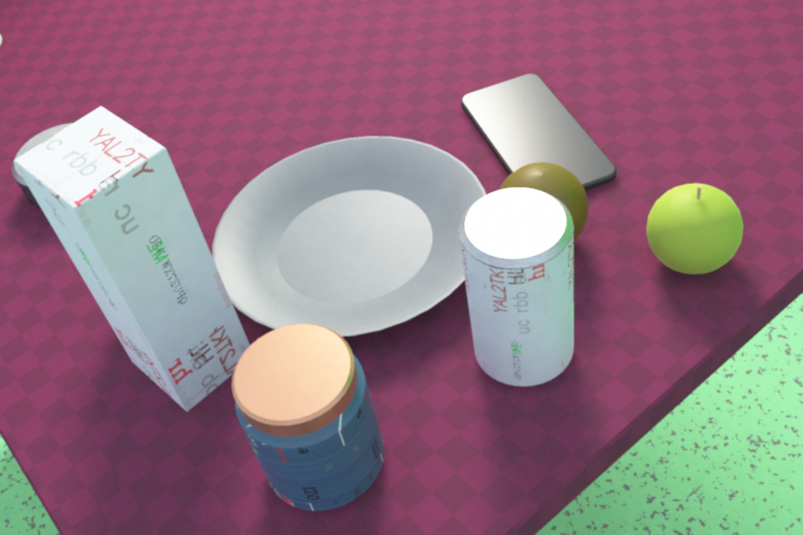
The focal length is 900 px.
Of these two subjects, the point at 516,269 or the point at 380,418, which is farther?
the point at 380,418

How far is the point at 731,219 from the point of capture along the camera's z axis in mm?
597

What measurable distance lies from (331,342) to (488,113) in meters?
0.337

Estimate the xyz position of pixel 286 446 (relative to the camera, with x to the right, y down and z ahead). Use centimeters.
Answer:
(-6.3, 9.8, 49.2)

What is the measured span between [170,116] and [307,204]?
20.8 cm

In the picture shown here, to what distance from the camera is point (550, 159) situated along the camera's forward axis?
2.378ft

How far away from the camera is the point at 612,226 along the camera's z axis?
26.63 inches

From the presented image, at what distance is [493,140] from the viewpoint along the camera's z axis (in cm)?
75.0

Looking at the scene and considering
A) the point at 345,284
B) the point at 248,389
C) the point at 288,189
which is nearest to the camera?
the point at 248,389

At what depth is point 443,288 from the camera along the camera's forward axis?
631 millimetres

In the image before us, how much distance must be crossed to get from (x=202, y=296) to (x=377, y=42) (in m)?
0.411

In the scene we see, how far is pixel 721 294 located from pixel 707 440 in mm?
850

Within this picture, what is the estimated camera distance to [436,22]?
0.900 m

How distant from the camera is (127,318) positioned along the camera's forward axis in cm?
56.0

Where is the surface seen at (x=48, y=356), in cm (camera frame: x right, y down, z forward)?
(-26.1, 6.6, 66.7)

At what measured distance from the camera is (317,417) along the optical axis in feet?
1.580

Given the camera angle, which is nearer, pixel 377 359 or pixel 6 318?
pixel 377 359
